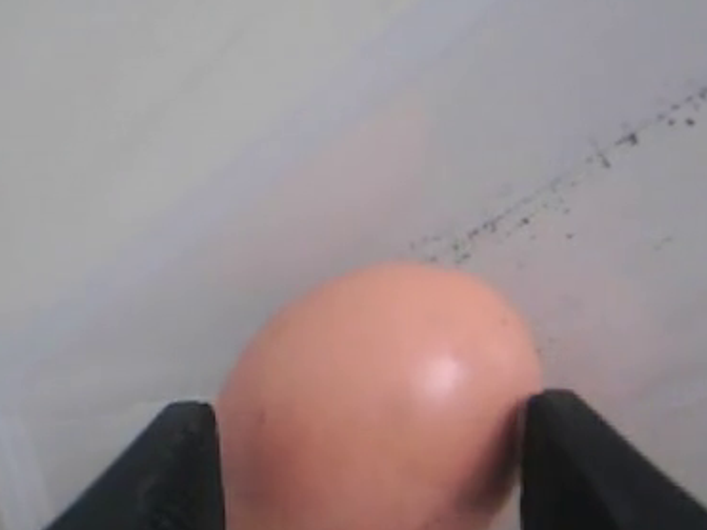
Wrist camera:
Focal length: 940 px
<question>In the gripper's frame, what is the left/right and up/down move toward the brown egg @ (370, 408)? Tell me briefly.</question>
<answer>0.000 m to the right and 0.008 m up.</answer>
